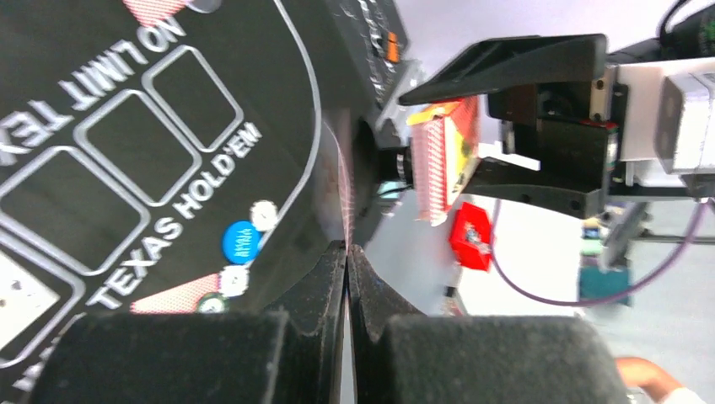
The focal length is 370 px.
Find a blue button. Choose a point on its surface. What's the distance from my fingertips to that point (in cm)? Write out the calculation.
Where the fingertips would meet: at (345, 248), depth ≈ 14.9 cm
Blue button: at (242, 236), depth ≈ 42.6 cm
Forward = object depth − fingertip depth = 42.6 − 14.9 = 27.7 cm
Right of the fingertips ≈ -12.4 cm
Down from the fingertips ≈ 1.8 cm
Straight-line distance = √(forward² + right² + down²) = √(27.7² + (-12.4)² + 1.8²) = 30.4 cm
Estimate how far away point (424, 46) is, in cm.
77.9
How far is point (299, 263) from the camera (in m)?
0.512
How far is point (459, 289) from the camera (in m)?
0.996
